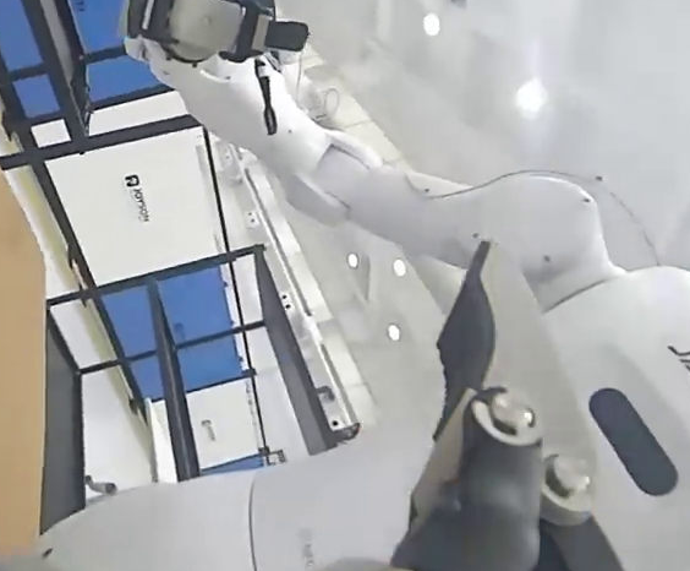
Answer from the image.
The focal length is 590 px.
Question: At what distance from the camera does the point at (530, 65) appear? A rough figure will do. Reply in plain English.
Answer: Depth: 4.9 m.

Question: Which is farther out, the point at (344, 23) or the point at (345, 170)? Reply in plain English.
Answer: Looks like the point at (344, 23).

Question: Depth to the point at (649, 308), please. A rough figure will do. Reply in plain English.
Answer: I'd estimate 0.5 m.

Question: distance camera the point at (509, 15)
A rough figure will do. Reply in plain English.
Answer: Approximately 4.9 m.

Question: Does the camera see the point at (143, 507) at a greater distance than the point at (226, 412)? True or false?
Answer: False

